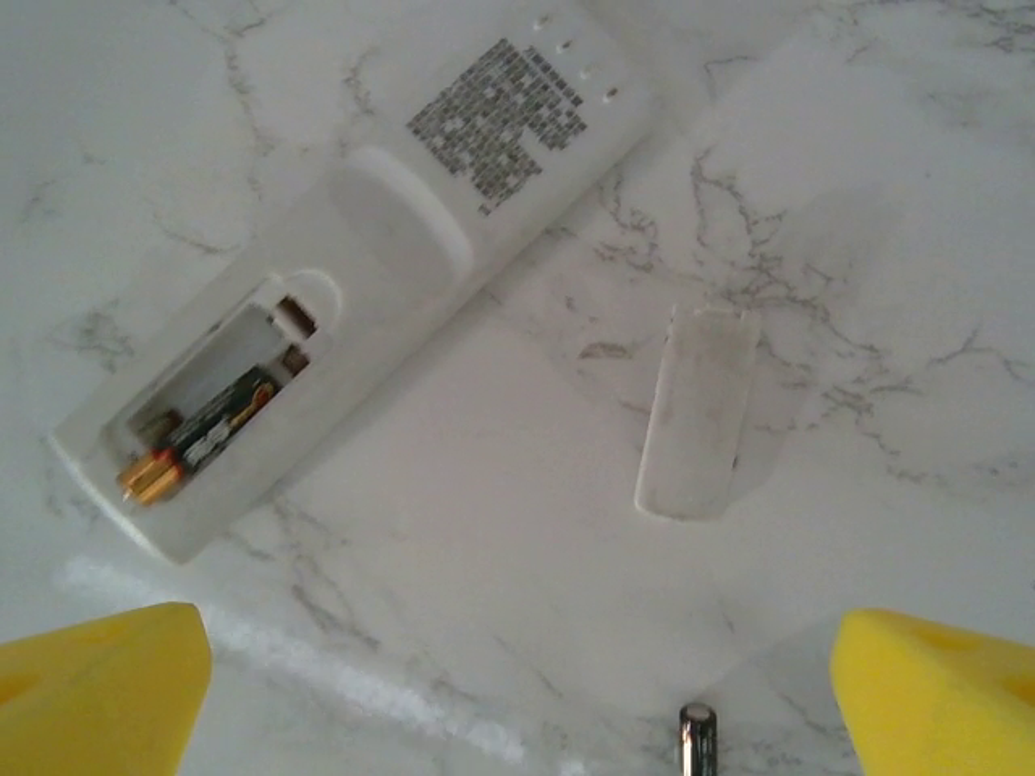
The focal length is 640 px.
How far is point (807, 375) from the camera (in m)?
0.181
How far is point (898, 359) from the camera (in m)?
0.181
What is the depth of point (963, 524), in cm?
18.1
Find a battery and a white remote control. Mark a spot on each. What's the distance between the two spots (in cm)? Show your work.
Battery: pixel (699, 720), depth ~ 17.4 cm
White remote control: pixel (469, 165), depth ~ 16.1 cm
Offset across the image ~ 16.0 cm
Depth offset = 17.4 - 16.1 = 1.3 cm
Distance = sqrt(offset across the image**2 + depth offset**2) = sqrt(16.0**2 + 1.3**2) = 16.1 cm
